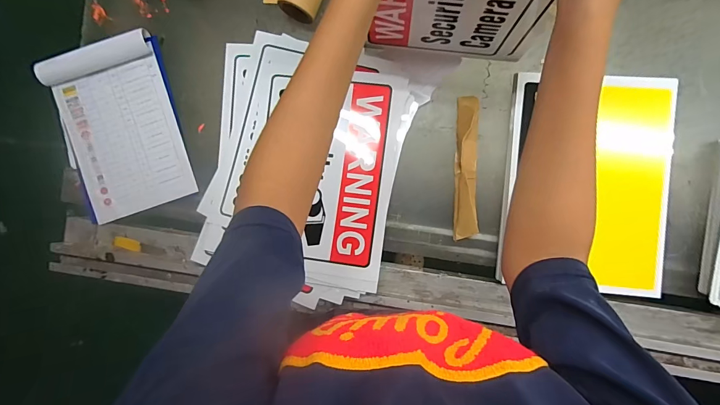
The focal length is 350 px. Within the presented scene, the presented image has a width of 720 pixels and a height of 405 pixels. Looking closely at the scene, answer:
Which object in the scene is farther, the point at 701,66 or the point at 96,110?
the point at 96,110

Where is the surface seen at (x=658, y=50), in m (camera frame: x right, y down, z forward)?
(0.508, -0.258, 0.598)

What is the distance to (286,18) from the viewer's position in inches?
25.49

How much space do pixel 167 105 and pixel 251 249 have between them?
521 millimetres

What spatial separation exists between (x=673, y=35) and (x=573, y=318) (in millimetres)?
598

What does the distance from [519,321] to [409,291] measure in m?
0.316

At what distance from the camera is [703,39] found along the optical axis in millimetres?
581

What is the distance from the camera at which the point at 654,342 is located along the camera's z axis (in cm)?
57.0

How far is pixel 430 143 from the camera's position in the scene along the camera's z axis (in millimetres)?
624

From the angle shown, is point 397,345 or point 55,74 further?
point 55,74

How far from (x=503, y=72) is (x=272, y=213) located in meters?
0.501

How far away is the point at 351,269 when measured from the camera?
1.928ft

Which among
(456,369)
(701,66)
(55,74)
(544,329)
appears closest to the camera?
(456,369)

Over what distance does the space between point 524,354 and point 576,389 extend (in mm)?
39

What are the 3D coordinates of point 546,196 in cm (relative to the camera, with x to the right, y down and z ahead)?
(18.4, -0.6, 34.6)

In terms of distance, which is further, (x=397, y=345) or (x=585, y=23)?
(x=585, y=23)

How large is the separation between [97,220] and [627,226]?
97.0 centimetres

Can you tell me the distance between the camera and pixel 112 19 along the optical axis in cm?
69.1

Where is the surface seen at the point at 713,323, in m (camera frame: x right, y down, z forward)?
(0.591, 0.203, 0.588)

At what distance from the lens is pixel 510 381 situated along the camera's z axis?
9.64 inches

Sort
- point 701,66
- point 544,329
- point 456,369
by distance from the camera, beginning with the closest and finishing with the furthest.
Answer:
1. point 456,369
2. point 544,329
3. point 701,66

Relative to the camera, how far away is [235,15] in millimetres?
660

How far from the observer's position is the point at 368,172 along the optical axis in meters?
0.605
